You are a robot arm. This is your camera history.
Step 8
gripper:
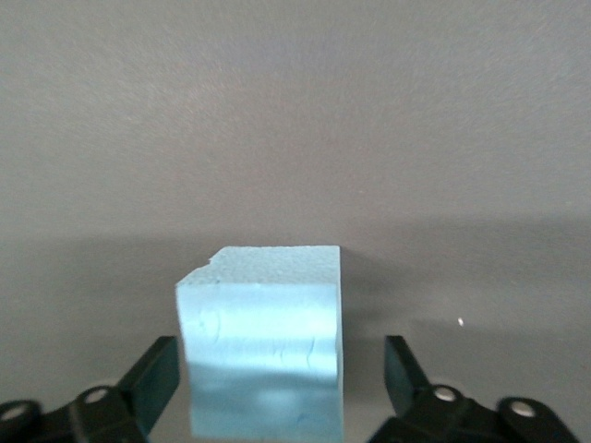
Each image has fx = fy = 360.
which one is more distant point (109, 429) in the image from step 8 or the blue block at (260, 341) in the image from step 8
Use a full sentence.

Comparing the blue block at (260, 341) in the image from step 8 and point (109, 429) in the image from step 8, the more distant object is the blue block at (260, 341) in the image from step 8.

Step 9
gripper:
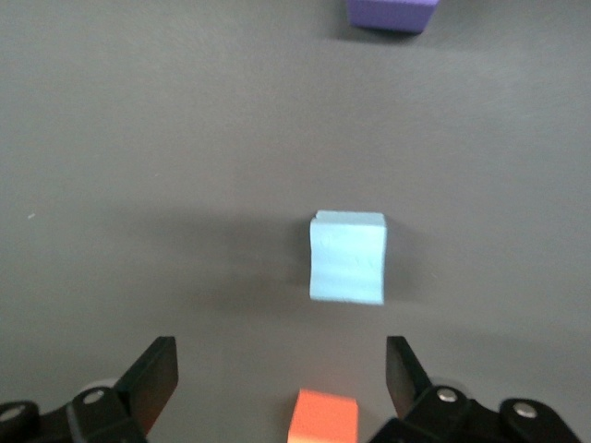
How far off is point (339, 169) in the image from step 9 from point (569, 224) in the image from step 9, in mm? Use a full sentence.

Between point (569, 224) in the image from step 9 and point (339, 169) in the image from step 9, the distance is 201 millimetres.

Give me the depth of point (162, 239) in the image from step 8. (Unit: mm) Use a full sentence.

The camera's distance to point (162, 239) in the image from step 8 comes out to 181 millimetres.

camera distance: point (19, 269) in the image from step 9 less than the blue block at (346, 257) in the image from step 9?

nope

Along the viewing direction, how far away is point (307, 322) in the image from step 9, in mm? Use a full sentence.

The camera is separated from point (307, 322) in the image from step 9 by 359 millimetres.

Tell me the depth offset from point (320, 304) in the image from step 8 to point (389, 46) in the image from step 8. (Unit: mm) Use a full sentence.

The range offset of point (389, 46) in the image from step 8 beyond point (320, 304) in the image from step 8 is 46 millimetres.

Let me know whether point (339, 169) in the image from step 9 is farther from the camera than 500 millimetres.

nope

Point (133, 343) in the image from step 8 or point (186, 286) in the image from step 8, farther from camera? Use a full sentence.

Comparing point (186, 286) in the image from step 8 and point (133, 343) in the image from step 8, the more distant object is point (133, 343) in the image from step 8.

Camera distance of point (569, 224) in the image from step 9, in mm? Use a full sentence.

By my estimate, point (569, 224) in the image from step 9 is 301 millimetres from the camera.

